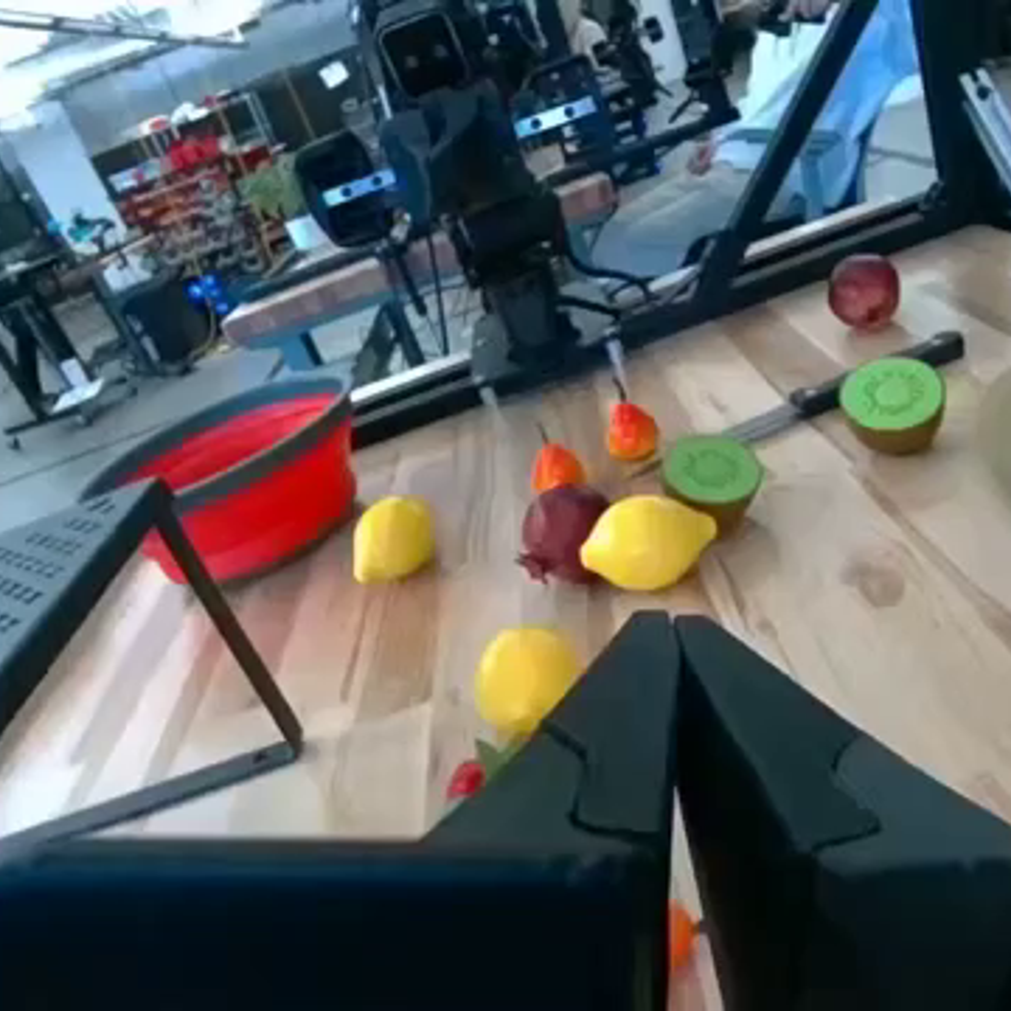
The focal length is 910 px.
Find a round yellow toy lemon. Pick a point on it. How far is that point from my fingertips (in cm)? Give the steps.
Where the fingertips would meet: at (676, 674), depth ≈ 11.0 cm
Round yellow toy lemon: at (526, 672), depth ≈ 34.7 cm
Forward = object depth − fingertip depth = 34.7 − 11.0 = 23.7 cm
Right of the fingertips ≈ -3.5 cm
Down from the fingertips ≈ 4.1 cm
Straight-line distance = √(forward² + right² + down²) = √(23.7² + (-3.5)² + 4.1²) = 24.3 cm
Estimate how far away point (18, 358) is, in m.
4.389
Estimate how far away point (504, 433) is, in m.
0.663
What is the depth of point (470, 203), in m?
0.668
